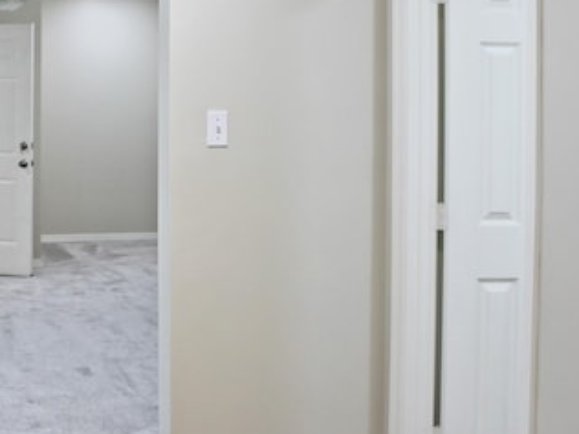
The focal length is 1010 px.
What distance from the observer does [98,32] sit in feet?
31.5

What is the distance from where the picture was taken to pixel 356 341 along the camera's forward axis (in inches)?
136

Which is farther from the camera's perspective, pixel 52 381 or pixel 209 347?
pixel 52 381

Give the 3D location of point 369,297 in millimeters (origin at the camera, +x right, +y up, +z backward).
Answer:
(266, -270, -3453)

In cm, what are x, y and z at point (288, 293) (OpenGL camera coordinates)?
(0, -25, -337)

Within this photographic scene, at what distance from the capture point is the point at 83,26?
958cm

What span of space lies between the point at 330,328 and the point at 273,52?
3.08 ft

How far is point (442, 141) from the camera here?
11.2 feet

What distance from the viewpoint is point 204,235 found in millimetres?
3277

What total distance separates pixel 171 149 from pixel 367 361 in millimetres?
982

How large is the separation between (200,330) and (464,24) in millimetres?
1312

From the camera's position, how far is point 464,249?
3382 mm

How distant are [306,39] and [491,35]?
0.61 m

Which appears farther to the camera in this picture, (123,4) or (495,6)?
(123,4)

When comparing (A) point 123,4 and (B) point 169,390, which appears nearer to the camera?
(B) point 169,390

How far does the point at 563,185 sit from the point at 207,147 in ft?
3.85

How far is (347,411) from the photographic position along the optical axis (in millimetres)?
3461

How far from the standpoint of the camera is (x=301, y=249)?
3373mm

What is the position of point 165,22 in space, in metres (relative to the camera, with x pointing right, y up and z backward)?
(-0.40, 0.63, -3.23)

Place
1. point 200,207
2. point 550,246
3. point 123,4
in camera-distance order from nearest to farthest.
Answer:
point 550,246
point 200,207
point 123,4

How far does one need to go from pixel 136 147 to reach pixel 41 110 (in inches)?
42.6

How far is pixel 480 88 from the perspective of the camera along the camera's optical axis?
3.36m

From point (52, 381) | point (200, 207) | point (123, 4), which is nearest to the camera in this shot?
point (200, 207)
